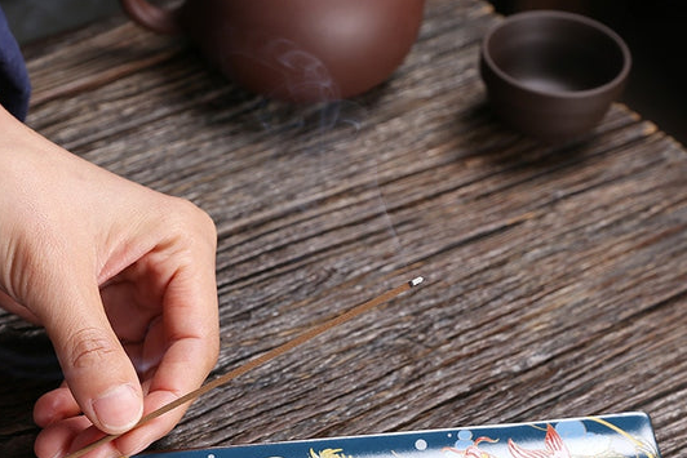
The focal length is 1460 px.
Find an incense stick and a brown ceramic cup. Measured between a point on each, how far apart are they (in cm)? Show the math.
Incense stick: pixel (212, 385), depth ≈ 46.0 cm
Brown ceramic cup: pixel (553, 72), depth ≈ 63.5 cm
Difference across the image ≈ 19.2 cm
Depth difference = 63.5 - 46.0 = 17.5 cm
Total distance = √(difference across the image² + depth difference²) = √(19.2² + 17.5²) = 26.0 cm
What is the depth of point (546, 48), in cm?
63.2
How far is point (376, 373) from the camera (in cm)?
52.0
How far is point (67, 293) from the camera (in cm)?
46.1
